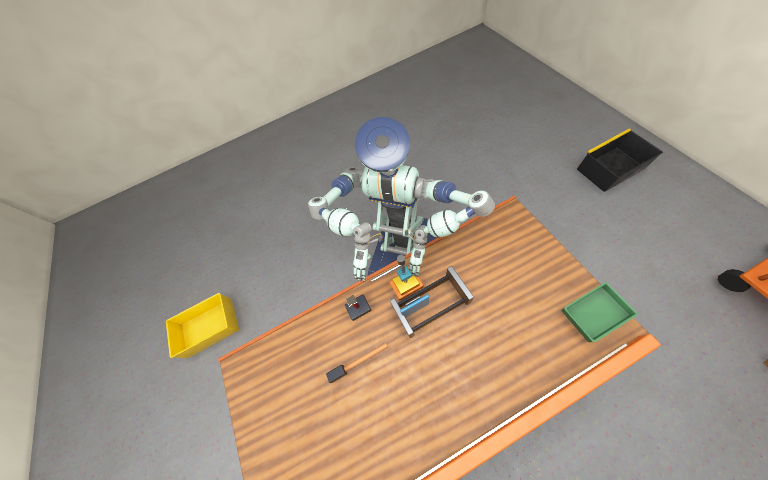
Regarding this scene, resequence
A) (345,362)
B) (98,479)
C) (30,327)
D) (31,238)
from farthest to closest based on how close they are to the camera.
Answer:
(31,238) → (30,327) → (98,479) → (345,362)

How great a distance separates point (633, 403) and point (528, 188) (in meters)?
1.847

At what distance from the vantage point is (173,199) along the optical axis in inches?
131.33

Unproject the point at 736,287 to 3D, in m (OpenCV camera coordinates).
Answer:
(2.571, 0.347, 2.016)

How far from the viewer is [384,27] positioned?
137.24 inches

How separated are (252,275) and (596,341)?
2699 mm

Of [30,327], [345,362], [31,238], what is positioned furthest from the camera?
[31,238]

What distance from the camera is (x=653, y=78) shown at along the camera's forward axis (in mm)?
2593

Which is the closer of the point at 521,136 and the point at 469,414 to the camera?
the point at 469,414

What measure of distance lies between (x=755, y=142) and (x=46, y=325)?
21.695ft

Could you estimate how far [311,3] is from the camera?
295.1 cm

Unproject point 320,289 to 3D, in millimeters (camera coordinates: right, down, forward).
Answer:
(-587, 458, 2555)

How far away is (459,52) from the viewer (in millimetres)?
3839

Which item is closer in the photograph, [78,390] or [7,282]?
[78,390]

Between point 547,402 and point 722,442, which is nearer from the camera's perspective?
point 547,402

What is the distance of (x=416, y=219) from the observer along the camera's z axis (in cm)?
222.8

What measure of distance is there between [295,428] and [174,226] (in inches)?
112.74

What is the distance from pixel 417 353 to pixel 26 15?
385.8cm

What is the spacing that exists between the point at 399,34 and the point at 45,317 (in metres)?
5.141

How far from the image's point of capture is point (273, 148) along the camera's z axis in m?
3.493

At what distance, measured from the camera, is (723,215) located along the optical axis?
2.348m

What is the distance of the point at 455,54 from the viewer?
3.831 meters

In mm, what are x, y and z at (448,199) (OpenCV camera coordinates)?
(329, -207, 1410)
